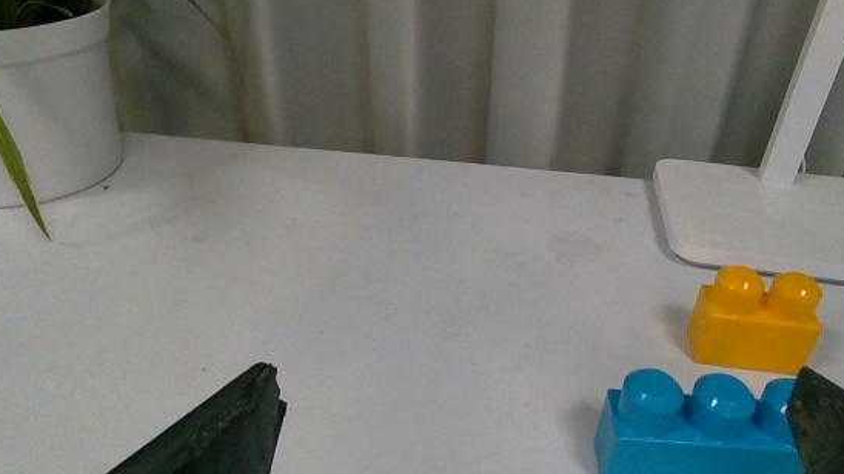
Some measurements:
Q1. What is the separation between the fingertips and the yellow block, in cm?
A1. 29.5 centimeters.

